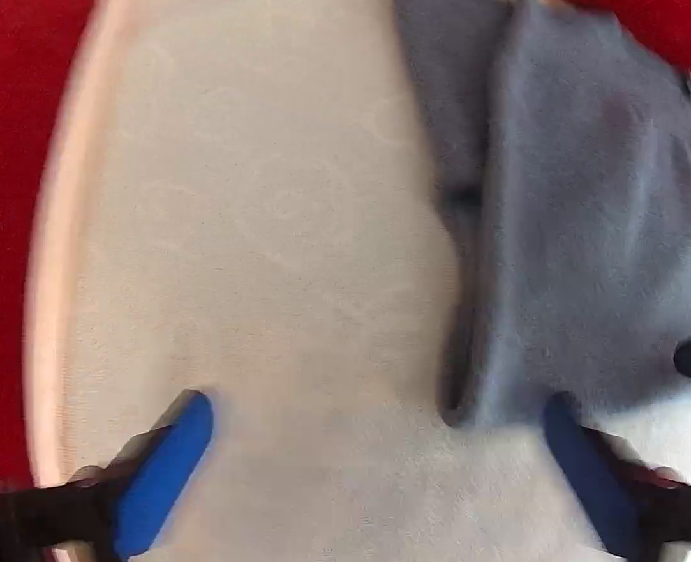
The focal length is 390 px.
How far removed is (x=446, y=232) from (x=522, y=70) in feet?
0.40

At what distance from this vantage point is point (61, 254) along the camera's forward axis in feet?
0.51

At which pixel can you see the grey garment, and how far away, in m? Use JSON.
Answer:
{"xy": [616, 239], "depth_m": 0.187}

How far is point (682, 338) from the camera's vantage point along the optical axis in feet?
0.63

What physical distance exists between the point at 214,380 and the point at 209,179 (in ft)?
0.31

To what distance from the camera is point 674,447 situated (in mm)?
189

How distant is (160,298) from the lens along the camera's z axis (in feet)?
0.54

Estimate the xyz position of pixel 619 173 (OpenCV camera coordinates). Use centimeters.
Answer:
(16.6, -6.6, 19.1)

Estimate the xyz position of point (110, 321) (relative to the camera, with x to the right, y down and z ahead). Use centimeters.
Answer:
(-10.7, 1.8, 15.5)

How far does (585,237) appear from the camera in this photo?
18.4 cm

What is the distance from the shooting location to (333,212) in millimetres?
183

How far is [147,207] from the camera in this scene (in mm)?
169

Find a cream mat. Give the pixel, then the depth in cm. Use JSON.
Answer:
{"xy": [259, 239], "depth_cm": 17.7}

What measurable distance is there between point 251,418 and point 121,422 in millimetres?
62

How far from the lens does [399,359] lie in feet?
0.56

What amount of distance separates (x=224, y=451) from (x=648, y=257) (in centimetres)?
26.1
